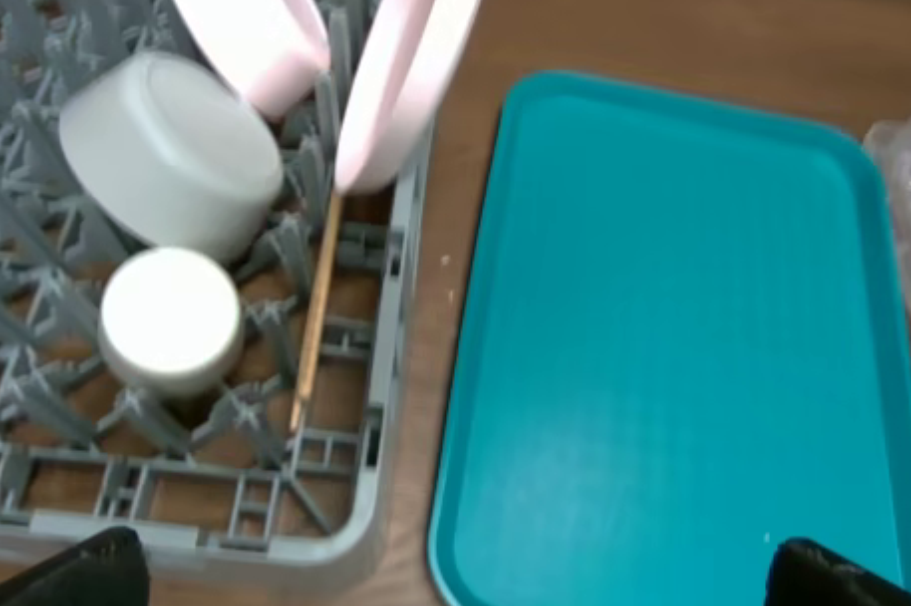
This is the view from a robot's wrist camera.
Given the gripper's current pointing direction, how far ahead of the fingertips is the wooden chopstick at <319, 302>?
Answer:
Around 27.4 cm forward.
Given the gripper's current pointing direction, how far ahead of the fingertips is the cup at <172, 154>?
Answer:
Around 24.2 cm forward.
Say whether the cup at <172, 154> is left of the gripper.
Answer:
Yes
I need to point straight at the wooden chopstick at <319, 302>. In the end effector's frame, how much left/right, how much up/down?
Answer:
Go 8.1 cm left and 7.5 cm down.
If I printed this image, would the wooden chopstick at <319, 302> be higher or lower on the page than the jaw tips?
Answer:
The wooden chopstick at <319, 302> is higher in the image.
